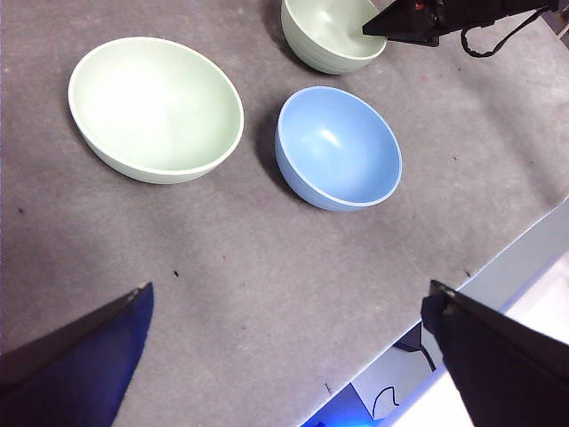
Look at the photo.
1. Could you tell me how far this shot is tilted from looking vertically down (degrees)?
34
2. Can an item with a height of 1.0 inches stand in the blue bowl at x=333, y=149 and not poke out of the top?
Yes
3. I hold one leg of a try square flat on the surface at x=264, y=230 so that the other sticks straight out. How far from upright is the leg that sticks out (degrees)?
0
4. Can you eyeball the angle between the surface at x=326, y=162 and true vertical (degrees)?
85
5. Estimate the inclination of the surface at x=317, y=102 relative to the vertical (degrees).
26
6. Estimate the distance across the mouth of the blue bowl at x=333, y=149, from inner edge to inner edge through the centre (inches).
5.1
